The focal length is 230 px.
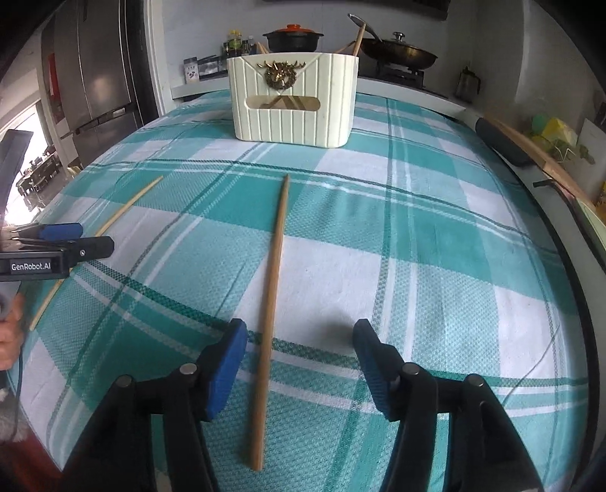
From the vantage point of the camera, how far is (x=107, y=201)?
21.4 cm

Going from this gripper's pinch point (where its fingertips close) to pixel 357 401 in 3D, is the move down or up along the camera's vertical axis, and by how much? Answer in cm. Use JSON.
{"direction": "down", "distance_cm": 3.2}

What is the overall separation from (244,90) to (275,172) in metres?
0.13

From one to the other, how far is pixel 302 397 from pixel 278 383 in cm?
1.4

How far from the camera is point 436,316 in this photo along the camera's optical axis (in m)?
0.12

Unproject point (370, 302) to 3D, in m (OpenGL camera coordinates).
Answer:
(0.043, -0.024, -0.134)

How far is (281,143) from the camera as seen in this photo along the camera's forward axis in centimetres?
27.9

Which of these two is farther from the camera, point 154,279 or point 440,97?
point 440,97

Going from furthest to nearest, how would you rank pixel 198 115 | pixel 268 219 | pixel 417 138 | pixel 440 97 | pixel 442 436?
1. pixel 440 97
2. pixel 198 115
3. pixel 417 138
4. pixel 268 219
5. pixel 442 436

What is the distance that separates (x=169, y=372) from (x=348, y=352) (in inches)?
3.87

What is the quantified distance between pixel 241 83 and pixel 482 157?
1.430 feet

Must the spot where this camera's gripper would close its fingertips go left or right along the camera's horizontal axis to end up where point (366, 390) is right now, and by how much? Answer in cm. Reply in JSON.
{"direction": "right", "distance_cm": 3.3}

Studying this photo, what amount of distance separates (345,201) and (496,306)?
154mm

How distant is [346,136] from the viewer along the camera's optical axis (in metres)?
0.27

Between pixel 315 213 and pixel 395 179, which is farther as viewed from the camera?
pixel 395 179

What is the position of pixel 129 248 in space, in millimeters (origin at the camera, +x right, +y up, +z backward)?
(-144, 11, -161)

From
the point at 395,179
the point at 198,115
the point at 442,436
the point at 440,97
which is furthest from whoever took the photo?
the point at 440,97

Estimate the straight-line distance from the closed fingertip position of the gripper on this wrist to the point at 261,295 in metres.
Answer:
0.03

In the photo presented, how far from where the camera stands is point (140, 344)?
11.1 cm

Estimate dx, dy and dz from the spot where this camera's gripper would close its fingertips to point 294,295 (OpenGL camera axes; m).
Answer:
(-0.003, 0.017, -0.008)

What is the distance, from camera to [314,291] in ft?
0.46

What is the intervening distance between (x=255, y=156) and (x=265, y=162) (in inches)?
0.84

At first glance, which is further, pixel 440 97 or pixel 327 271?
pixel 440 97

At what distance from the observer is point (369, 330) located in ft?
0.34

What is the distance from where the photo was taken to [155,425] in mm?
81

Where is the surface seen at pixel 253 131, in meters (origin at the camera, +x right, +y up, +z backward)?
(-0.060, 0.174, -0.272)

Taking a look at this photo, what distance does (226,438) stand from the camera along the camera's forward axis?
3.32 inches
